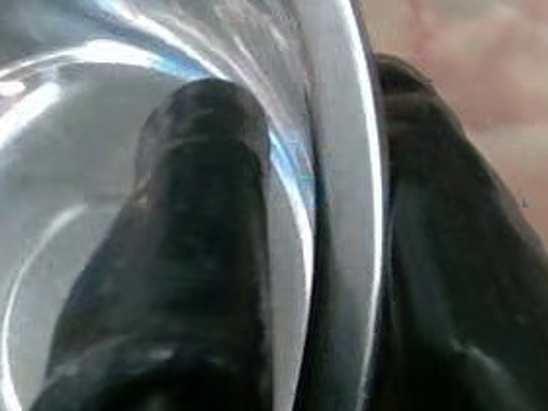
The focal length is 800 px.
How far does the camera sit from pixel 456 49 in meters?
0.15

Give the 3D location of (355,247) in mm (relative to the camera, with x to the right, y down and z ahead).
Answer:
(7, 3, 65)

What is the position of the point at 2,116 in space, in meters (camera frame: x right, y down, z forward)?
(-0.051, -0.017, 0.149)

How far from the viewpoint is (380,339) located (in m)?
0.06

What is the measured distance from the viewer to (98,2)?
139mm

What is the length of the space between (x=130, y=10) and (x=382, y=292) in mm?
91

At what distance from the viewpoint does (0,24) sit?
0.14 m

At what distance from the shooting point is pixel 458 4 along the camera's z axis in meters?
0.15

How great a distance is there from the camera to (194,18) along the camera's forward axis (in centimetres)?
13.4

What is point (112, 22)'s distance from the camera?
14.0 cm

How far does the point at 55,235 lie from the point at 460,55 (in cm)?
8.0

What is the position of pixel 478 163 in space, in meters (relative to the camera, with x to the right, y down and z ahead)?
(0.018, -0.004, 0.068)

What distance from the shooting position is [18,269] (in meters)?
0.14

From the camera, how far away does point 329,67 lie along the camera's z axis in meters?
0.07
